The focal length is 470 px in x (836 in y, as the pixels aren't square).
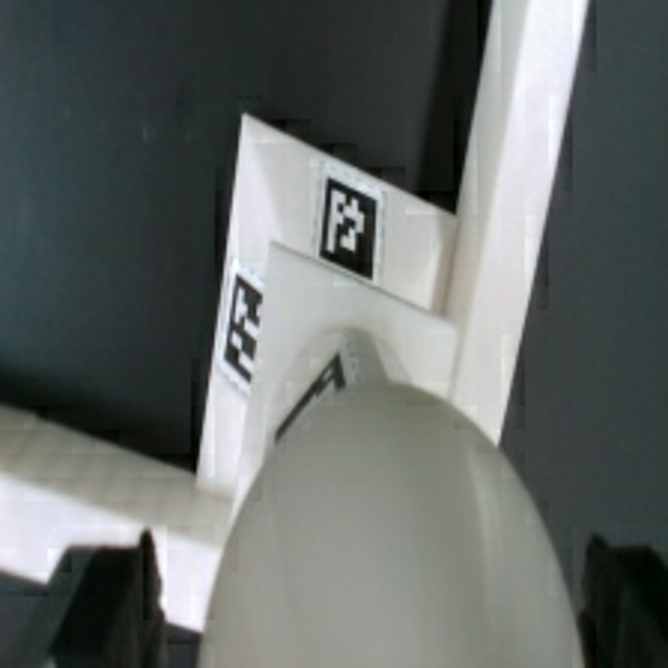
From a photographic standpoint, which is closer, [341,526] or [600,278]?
[341,526]

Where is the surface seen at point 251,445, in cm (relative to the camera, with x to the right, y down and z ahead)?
(-2.4, 1.9, 13.2)

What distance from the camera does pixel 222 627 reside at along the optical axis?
0.065m

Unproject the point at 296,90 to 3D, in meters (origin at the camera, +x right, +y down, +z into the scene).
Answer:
(-0.016, -0.051, 0.179)

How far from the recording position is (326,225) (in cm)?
17.0

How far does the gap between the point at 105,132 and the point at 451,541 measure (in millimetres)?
161

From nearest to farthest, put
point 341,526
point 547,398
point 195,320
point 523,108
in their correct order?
point 341,526 < point 523,108 < point 195,320 < point 547,398

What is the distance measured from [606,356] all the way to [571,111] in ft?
0.210

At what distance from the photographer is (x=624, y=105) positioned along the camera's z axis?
0.636ft

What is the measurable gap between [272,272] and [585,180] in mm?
142

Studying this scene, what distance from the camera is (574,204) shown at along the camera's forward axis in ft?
0.649

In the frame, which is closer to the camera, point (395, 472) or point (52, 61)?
point (395, 472)

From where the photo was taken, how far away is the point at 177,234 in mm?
181

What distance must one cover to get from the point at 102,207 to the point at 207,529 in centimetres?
7.8

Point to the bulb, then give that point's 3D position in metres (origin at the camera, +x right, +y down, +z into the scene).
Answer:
(374, 508), at (0.005, 0.013, 0.061)

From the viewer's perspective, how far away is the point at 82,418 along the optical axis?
18.7 centimetres

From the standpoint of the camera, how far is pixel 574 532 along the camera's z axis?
22.1 centimetres

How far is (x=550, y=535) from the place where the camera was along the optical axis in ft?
0.722
